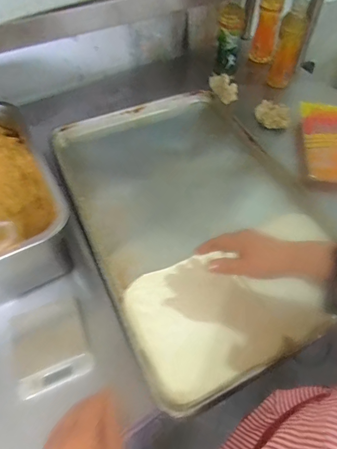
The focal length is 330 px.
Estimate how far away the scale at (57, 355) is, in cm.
50.7
